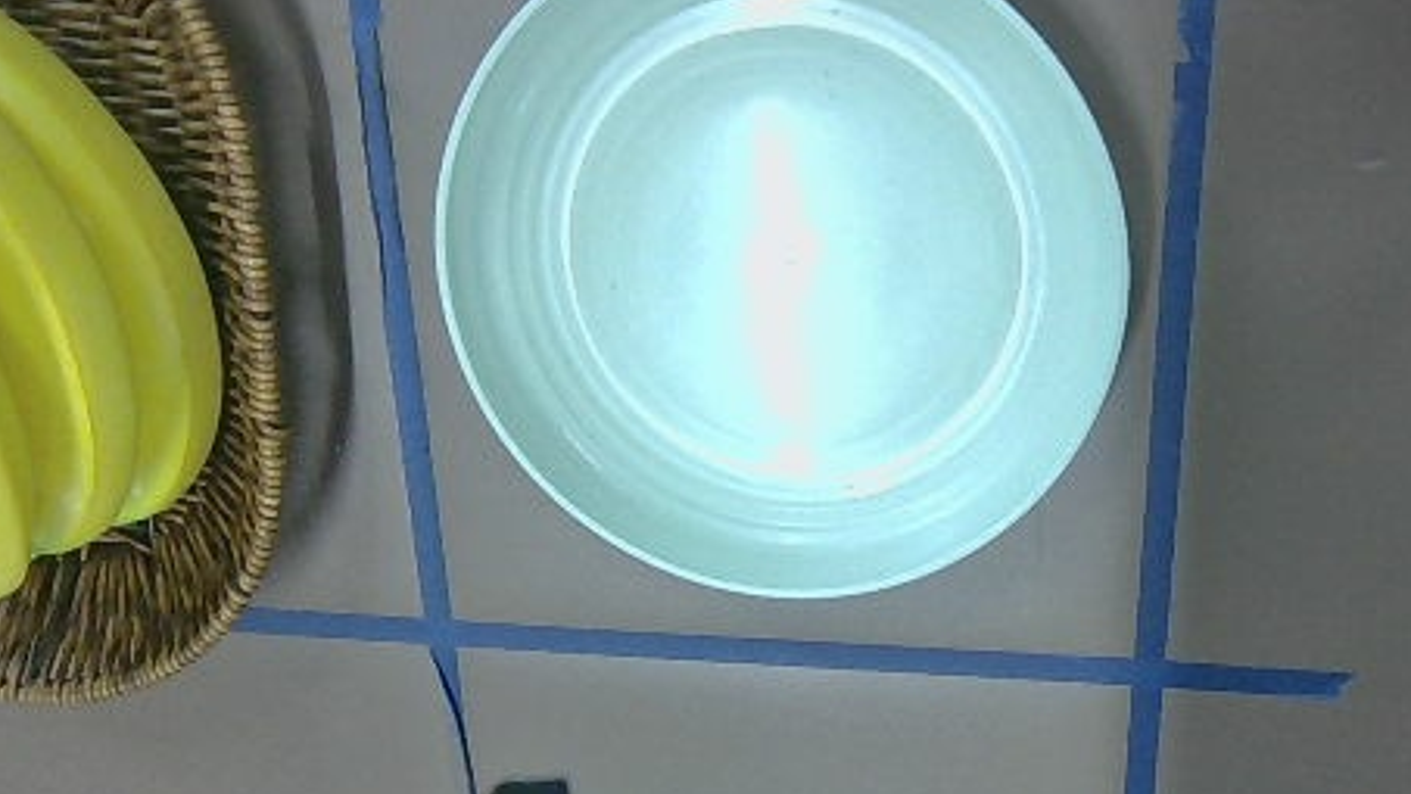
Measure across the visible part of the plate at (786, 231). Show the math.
Actual size ≈ 19.6 cm
Edge pixels: (437, 252), (1125, 252)
Size in the image = 1125 - 437 = 688 px
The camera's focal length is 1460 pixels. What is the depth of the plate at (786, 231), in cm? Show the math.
Distance from the camera = focal length · actual size / size in the image = 1460 · 19.6 / 688 = 41.6 cm
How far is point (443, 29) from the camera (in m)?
0.42
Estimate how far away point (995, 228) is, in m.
0.41
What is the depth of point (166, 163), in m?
0.43
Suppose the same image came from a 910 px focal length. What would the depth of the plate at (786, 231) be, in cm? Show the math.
Distance from the camera = focal length · actual size / size in the image = 910 · 19.6 / 688 = 25.9 cm
